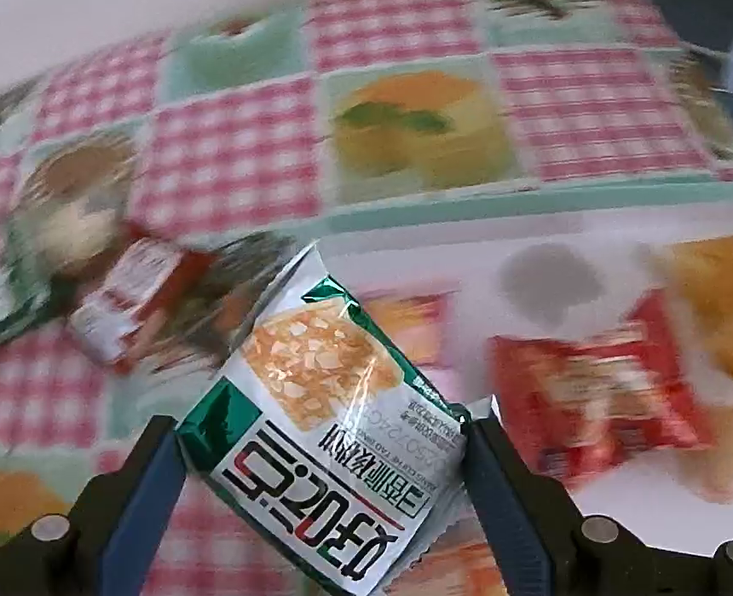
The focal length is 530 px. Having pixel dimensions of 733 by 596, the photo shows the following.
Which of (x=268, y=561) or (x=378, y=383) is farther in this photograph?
(x=268, y=561)

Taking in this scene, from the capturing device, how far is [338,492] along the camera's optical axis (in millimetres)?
105

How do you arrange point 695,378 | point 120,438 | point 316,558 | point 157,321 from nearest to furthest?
1. point 316,558
2. point 695,378
3. point 120,438
4. point 157,321

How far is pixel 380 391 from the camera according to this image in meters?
0.113

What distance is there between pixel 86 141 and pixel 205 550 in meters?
0.310

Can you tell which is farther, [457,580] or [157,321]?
[157,321]

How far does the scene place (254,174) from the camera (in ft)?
1.018

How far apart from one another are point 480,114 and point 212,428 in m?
0.274

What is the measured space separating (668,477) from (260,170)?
279mm

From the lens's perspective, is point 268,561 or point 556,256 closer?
point 268,561

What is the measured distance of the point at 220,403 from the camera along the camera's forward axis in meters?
0.103

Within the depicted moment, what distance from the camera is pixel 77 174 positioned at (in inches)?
13.27

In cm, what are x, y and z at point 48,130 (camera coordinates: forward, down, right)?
(36.0, -13.8, -26.1)

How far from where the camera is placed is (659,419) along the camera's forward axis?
0.171 m

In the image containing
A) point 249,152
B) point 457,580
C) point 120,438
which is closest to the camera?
point 457,580

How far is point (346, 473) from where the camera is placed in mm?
106

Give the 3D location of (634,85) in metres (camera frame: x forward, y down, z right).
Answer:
(0.314, -0.146, 0.192)

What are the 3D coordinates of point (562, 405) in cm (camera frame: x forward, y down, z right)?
(18.6, 4.0, 7.5)

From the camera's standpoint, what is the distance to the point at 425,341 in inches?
8.01

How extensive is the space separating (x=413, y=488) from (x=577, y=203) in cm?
18.8

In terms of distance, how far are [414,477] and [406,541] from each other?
0.62 inches

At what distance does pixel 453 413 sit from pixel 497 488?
2.5cm

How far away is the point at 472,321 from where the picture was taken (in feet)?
0.797
